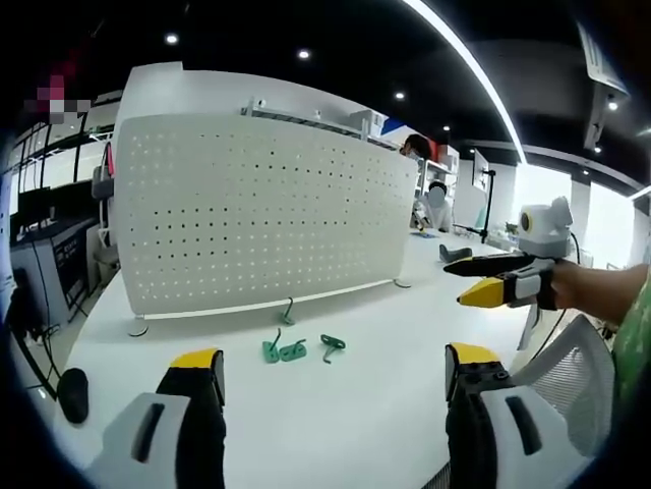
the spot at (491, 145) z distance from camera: 3.585 metres
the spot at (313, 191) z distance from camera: 0.418 metres
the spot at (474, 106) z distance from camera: 2.535 metres
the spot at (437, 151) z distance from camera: 4.319 metres
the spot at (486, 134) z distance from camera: 3.380 metres
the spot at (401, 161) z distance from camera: 0.523 metres
